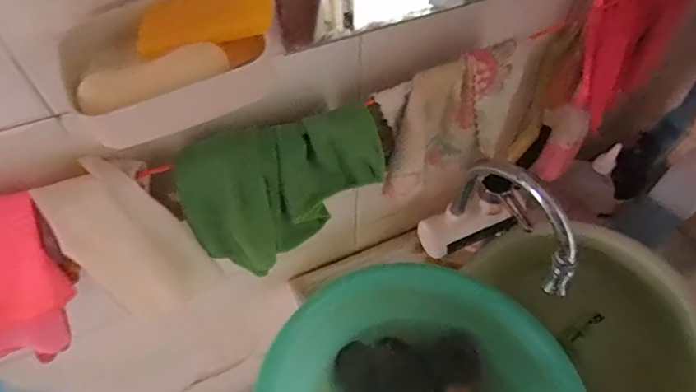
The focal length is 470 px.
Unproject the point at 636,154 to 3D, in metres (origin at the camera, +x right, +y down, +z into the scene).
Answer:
(0.418, -0.060, 0.677)

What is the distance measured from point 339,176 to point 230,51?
0.184 m

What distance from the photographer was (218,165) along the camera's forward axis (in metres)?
0.386

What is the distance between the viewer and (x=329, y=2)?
6.355ft

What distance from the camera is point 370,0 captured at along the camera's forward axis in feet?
6.205

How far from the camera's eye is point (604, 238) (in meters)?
0.599

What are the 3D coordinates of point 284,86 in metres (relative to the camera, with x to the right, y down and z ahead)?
(-0.053, -0.090, 0.385)

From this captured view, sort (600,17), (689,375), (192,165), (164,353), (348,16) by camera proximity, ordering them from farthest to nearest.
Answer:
(348,16) > (164,353) > (689,375) > (600,17) > (192,165)

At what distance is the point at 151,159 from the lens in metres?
0.386

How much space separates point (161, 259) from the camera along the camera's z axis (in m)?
0.383

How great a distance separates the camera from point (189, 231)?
0.417 m

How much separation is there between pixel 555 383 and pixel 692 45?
46.0cm

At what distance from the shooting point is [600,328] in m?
0.697

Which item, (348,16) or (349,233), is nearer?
(349,233)

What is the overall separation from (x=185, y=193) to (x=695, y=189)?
660mm

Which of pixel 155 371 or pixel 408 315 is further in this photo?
pixel 155 371

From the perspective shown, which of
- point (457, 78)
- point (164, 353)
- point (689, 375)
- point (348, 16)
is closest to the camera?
point (457, 78)

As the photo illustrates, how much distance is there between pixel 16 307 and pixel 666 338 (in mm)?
748

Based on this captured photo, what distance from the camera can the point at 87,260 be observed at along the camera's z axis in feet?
1.181

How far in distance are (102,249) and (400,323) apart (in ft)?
1.284

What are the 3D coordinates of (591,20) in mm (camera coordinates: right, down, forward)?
(253, -183, 485)

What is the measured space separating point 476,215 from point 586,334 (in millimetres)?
268
